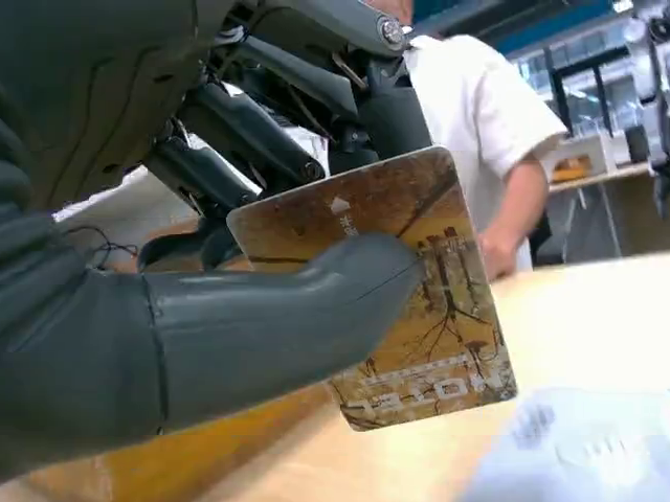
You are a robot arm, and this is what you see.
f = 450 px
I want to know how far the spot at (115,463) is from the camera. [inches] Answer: It's about 7.8 in away.
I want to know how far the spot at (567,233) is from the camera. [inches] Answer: It's about 88.2 in away.
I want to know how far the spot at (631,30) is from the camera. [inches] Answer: It's about 60.5 in away.
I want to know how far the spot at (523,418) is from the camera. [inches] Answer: It's about 5.9 in away.
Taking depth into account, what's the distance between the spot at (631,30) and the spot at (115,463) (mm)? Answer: Straight line: 1994 mm.
